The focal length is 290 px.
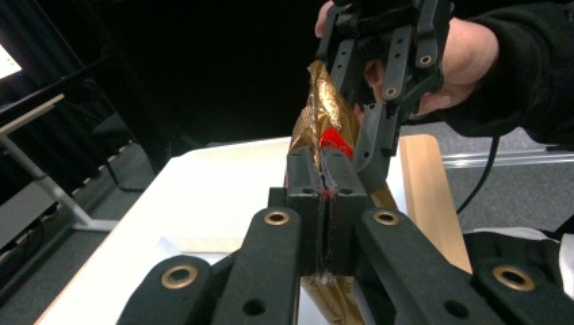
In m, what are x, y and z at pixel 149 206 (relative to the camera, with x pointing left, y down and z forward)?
(0.257, 0.084, 0.552)

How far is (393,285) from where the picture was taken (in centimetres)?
5.5

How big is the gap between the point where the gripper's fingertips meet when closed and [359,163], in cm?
3.1

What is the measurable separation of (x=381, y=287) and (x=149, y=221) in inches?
20.64

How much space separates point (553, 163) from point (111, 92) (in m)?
1.93

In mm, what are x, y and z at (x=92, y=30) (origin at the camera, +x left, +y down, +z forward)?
(739, -504, 1112)

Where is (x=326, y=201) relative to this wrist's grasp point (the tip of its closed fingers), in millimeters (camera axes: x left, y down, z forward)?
(-1, 4, -31)

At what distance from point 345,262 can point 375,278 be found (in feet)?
0.04

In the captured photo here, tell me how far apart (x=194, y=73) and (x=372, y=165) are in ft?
3.42

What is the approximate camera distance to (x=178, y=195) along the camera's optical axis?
0.45 m

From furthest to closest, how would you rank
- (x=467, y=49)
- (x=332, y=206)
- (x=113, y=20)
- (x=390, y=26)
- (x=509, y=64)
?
(x=113, y=20)
(x=509, y=64)
(x=467, y=49)
(x=390, y=26)
(x=332, y=206)

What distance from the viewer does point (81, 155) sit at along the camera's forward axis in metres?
2.07

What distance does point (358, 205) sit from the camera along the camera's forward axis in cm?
7.6

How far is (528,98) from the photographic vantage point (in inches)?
8.69

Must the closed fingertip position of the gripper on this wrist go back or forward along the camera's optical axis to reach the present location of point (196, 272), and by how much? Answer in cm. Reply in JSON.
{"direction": "back", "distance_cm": 5.7}

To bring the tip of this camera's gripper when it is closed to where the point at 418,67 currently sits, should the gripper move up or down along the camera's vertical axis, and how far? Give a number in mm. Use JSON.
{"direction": "up", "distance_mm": 52}

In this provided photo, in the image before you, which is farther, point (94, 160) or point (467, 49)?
point (94, 160)

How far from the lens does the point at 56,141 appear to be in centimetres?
192.6

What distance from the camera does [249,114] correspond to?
105.1 cm

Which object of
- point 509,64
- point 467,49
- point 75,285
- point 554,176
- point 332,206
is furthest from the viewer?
point 554,176

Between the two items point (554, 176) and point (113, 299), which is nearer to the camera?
point (113, 299)

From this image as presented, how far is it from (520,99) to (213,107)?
1014 millimetres

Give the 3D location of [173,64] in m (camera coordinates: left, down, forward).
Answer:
(0.411, -0.360, 1.075)

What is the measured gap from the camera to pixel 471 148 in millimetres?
1336

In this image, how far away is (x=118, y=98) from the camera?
1.31m

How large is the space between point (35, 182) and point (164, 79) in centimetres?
94.4

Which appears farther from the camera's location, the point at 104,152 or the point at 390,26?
the point at 104,152
